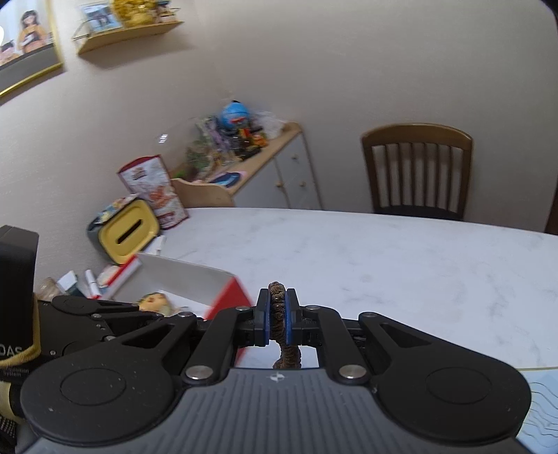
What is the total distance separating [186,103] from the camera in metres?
0.953

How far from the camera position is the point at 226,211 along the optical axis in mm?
732

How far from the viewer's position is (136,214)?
0.648m

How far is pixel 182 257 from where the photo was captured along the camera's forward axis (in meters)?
0.608

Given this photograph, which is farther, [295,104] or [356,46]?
[295,104]

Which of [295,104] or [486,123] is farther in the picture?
[295,104]

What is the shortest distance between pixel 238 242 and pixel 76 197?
542 mm

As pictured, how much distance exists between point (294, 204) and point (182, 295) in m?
0.705

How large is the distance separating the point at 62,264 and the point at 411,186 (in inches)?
51.18

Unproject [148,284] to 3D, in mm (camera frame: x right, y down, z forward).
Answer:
(-275, 108, 501)

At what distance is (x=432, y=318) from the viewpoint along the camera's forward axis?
0.306 m

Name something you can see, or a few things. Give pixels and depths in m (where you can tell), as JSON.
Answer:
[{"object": "yellow slotted container", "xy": [128, 235], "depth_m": 0.635}, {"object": "brown ruffled hair tie", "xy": [278, 314]}, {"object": "snack bag", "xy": [153, 192], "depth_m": 0.684}, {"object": "box", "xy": [195, 279], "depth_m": 0.406}]

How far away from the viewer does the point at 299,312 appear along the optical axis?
0.099 metres

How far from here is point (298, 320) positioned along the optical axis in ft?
0.305

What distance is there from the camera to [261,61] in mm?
978

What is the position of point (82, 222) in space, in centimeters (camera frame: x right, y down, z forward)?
(-60.5, -3.5, 64.1)

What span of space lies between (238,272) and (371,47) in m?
0.935

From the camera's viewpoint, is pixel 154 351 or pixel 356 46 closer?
pixel 154 351
